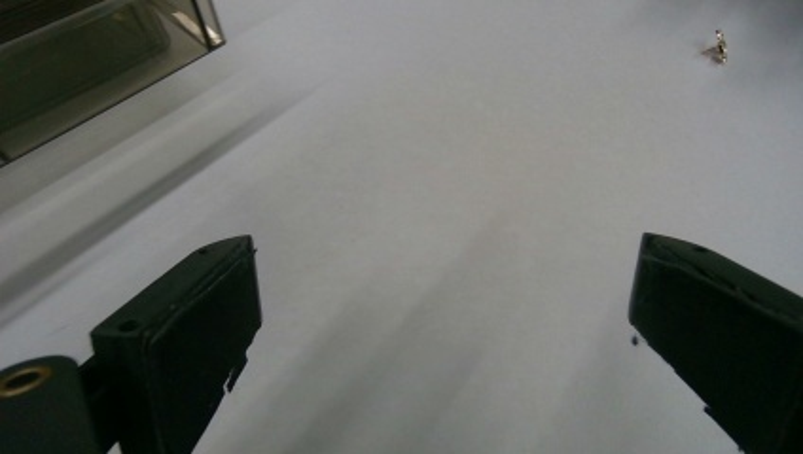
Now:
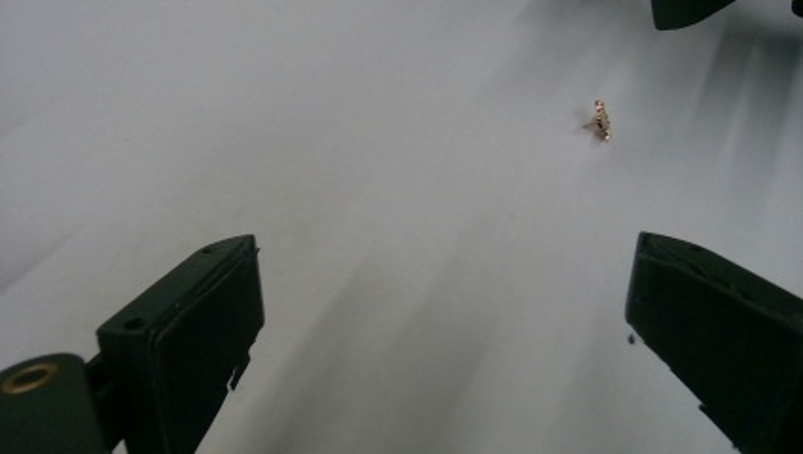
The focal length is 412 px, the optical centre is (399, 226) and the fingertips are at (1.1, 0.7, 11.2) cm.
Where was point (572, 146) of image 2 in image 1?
[690, 71]
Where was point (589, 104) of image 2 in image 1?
[709, 34]
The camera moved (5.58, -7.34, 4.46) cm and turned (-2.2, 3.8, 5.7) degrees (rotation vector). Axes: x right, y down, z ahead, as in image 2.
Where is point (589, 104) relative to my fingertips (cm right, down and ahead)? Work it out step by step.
Same point in image 1: (709, 34)
Lens distortion: small
With the camera's turn undone = (709, 34) rotated by (2.2, -3.8, -5.7) degrees = (653, -4)
Parallax in y = -4 - 104 = -108 px
Pixels from centre = -4 - 226 = -230 px
Depth = (focal length × move down - pixels from centre × move ahead) / parallax = (412 × (-7.34) - (-230) × 4.46) / (-108) = (-3024.08 - (-1025.8)) / (-108) = -1998.28 / (-108) = 18.5 cm
Right of the camera = (x - centre x) × depth / focal length = (589 - 399) × 18.5 / 412 = 8.5 cm
Down from the camera = (y - centre y) × depth / focal length = (104 - 226) × 18.5 / 412 = -5.5 cm
From the fingertips = (right, down, depth) - fingertips = (8.5, -5.5, 18.5) - (1.1, 0.7, 11.2) = (7.4, -6.2, 7.3) cm
Between the fingers? no
